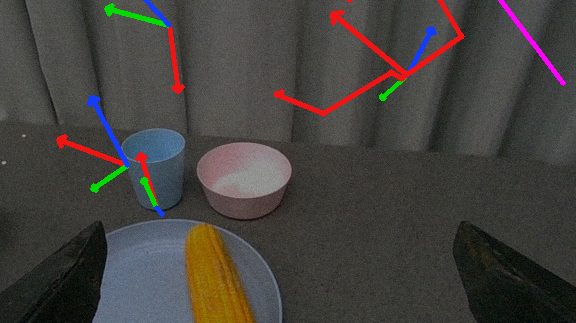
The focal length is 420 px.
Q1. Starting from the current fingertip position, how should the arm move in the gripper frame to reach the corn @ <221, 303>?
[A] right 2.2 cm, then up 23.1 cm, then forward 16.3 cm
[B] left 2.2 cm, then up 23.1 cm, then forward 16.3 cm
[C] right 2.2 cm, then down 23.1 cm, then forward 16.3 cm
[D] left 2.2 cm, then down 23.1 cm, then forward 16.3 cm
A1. D

